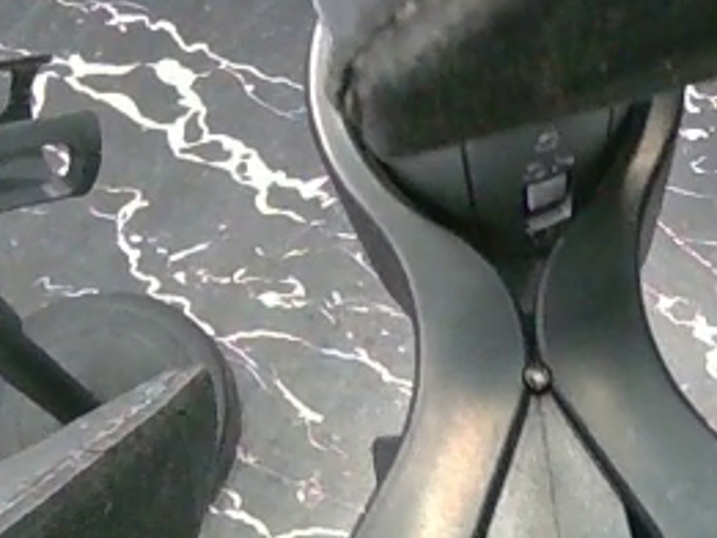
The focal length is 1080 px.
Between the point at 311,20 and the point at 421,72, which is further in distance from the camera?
the point at 311,20

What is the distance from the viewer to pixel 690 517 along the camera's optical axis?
0.108 meters

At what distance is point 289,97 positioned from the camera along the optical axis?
1.725ft

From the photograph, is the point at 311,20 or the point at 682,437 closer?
the point at 682,437

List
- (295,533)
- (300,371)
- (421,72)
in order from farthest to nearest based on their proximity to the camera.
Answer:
(300,371) > (295,533) > (421,72)

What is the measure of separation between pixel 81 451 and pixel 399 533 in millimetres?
34

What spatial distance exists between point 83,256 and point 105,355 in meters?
0.060

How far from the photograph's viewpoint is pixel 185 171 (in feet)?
1.689

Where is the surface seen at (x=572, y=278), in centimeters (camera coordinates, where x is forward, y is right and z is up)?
(11.7, 2.4, -0.1)

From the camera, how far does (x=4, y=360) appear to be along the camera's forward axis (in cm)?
36.4

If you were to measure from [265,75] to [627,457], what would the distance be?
1.451 feet

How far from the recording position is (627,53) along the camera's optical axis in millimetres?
69

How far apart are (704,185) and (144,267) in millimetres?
256

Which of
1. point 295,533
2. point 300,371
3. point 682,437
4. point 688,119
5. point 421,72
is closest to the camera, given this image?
point 421,72

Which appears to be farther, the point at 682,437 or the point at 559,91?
the point at 682,437

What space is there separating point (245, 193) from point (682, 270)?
0.202 meters

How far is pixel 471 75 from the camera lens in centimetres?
6.6

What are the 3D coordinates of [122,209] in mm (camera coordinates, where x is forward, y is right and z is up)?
(510, -106, 27)

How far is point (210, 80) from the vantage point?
1.756 ft

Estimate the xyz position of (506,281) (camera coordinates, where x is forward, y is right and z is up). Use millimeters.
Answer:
(122, 17, -1)

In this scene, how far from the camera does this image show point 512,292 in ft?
0.398

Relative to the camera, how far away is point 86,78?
0.543 metres
